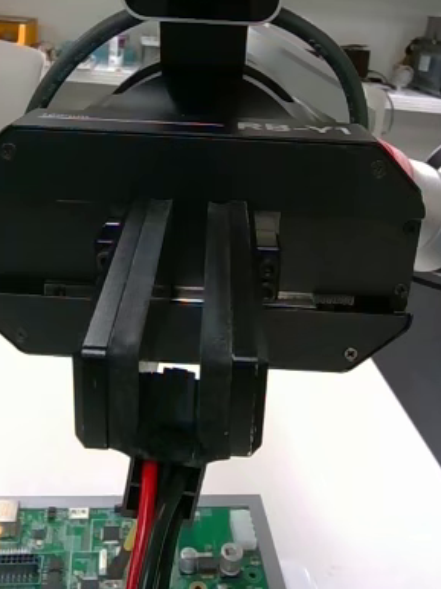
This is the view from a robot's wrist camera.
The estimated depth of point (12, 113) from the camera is one hundred seventy-two centimetres.
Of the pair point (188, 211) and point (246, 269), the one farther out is point (188, 211).
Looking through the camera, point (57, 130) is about fourteen centimetres away.
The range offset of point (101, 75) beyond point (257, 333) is two hundred thirty-two centimetres.
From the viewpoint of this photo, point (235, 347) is nine centimetres away.
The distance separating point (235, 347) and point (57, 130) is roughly eight centimetres.
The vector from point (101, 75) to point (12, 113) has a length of eighty centimetres.
